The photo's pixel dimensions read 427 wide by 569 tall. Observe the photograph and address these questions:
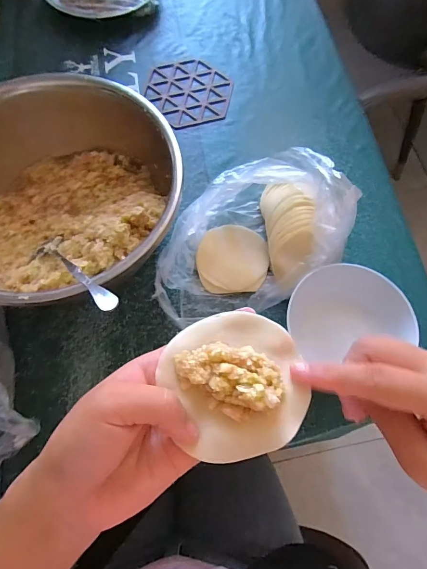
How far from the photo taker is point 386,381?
0.580 ft

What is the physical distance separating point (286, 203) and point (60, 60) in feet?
1.420

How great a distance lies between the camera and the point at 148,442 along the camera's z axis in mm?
202

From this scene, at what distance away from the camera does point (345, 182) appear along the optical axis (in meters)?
0.286

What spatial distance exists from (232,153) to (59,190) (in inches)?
9.01

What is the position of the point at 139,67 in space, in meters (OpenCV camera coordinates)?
(-0.112, -0.331, 0.547)

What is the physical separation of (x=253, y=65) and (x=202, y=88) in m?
0.097

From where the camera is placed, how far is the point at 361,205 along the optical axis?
1.491 ft

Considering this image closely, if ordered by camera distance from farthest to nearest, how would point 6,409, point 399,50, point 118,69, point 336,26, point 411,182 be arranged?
point 411,182
point 336,26
point 399,50
point 118,69
point 6,409

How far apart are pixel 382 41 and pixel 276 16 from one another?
59.8 centimetres

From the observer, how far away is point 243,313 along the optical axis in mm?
218

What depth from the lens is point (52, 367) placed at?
38.5 centimetres

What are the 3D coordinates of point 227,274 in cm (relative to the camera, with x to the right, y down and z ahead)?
(1.6, -1.1, 41.7)

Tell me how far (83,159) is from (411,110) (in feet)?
3.610

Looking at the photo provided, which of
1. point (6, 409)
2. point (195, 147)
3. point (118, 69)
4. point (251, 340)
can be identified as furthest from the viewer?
point (118, 69)

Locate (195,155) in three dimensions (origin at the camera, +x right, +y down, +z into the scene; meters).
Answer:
(-0.024, -0.174, 0.484)

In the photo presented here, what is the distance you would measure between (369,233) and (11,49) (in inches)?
23.37

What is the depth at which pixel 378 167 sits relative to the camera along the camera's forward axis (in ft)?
1.589

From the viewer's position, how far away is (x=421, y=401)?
0.563 ft

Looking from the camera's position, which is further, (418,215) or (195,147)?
(418,215)

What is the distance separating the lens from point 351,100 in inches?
21.39

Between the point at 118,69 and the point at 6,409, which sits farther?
the point at 118,69

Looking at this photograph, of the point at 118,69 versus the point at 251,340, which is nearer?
the point at 251,340
